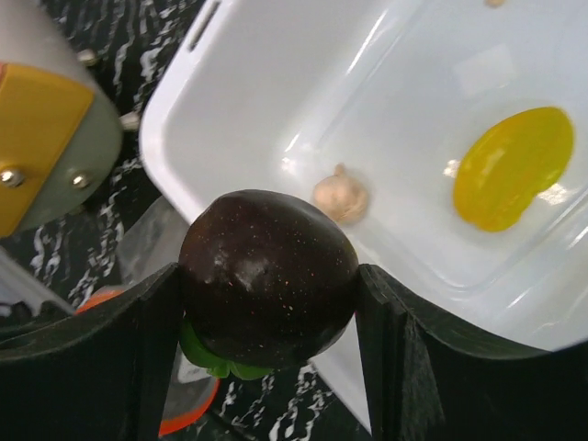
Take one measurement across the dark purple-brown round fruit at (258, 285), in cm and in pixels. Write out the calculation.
Real span ~ 5.7 cm
Opposite edges: (180, 285), (356, 285)
Span in pixels = 356 - 180 = 176 px
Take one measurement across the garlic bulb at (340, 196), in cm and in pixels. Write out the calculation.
Real span ~ 4.9 cm
Opposite edges: (323, 179), (362, 218)
Span in pixels = sqrt((362 - 323)**2 + (218 - 179)**2) = 55 px
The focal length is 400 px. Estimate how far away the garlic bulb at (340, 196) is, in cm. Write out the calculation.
Depth = focal length * real span / span in pixels = 400 * 4.9 / 55 = 35.6 cm
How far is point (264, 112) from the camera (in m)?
0.35
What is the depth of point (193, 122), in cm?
30.1
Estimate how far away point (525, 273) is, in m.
0.31
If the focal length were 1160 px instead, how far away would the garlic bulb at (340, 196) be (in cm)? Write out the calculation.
Depth = focal length * real span / span in pixels = 1160 * 4.9 / 55 = 103.3 cm
